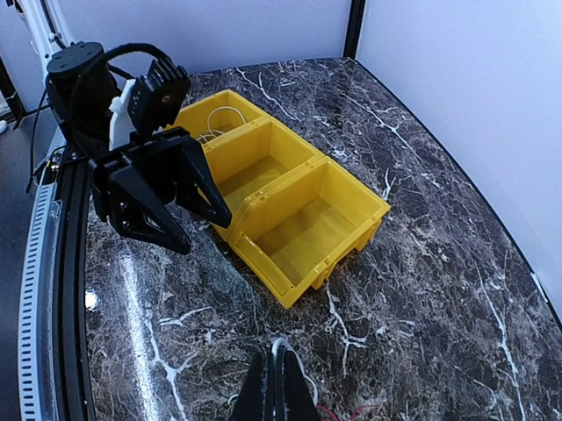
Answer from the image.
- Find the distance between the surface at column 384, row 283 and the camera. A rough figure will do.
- about 39 centimeters
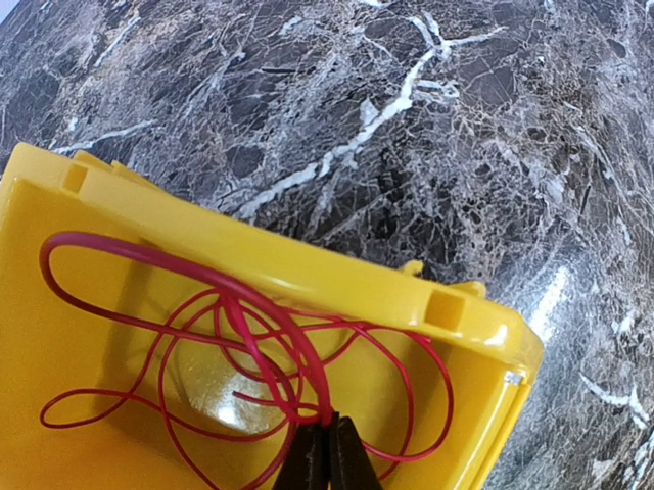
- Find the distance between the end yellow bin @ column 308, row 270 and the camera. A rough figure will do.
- about 6 centimeters
